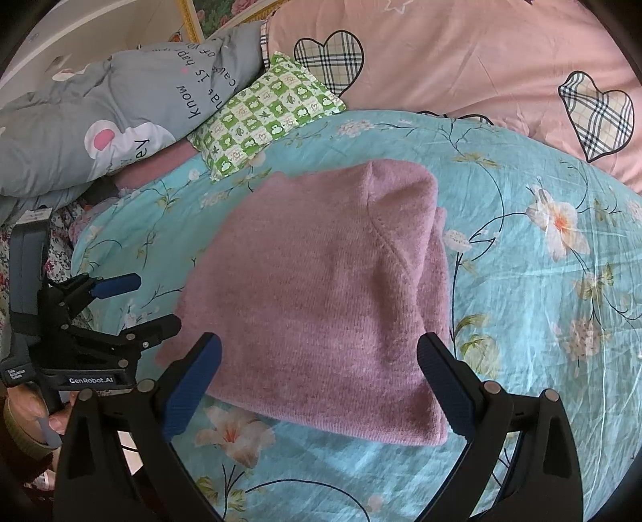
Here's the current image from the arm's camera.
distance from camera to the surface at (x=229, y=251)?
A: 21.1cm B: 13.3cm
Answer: A
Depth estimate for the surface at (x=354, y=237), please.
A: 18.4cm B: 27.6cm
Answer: A
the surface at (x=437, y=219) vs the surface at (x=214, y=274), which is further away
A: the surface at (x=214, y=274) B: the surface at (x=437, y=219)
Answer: B
